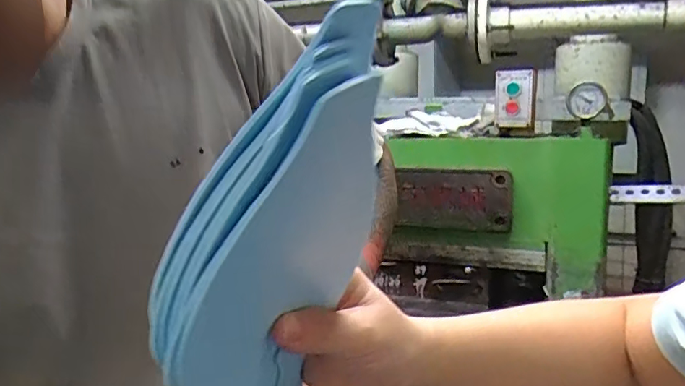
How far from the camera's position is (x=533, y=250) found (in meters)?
1.086

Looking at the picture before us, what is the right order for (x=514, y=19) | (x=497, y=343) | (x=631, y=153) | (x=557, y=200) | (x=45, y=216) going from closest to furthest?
(x=497, y=343), (x=45, y=216), (x=557, y=200), (x=514, y=19), (x=631, y=153)

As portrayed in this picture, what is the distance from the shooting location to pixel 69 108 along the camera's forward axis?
0.439 metres

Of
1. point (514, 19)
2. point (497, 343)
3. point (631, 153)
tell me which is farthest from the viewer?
point (631, 153)

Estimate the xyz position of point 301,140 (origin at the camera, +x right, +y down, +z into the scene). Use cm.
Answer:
(-1.1, -1.4, 15.0)

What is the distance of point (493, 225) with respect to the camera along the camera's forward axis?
109.1 cm

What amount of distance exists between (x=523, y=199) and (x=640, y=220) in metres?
0.395

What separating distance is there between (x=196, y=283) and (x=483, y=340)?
0.229 m

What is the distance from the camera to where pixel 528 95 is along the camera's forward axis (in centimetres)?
110.0

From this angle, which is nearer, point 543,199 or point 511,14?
point 543,199

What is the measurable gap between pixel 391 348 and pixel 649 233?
3.853 feet

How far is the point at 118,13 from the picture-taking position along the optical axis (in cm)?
49.6

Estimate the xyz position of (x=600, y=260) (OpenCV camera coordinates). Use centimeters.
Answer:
(49.4, 13.0, 105.5)

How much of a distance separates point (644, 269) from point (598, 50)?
0.589m

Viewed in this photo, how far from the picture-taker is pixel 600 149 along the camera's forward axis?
3.380 feet

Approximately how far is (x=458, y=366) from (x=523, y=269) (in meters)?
0.837

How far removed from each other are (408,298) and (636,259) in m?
0.537

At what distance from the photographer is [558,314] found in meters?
0.389

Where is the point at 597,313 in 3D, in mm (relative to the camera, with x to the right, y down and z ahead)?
(182, 86, 394)

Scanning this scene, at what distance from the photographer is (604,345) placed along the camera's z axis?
0.373 m

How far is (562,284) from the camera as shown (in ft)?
3.485

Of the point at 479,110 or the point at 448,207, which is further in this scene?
the point at 479,110
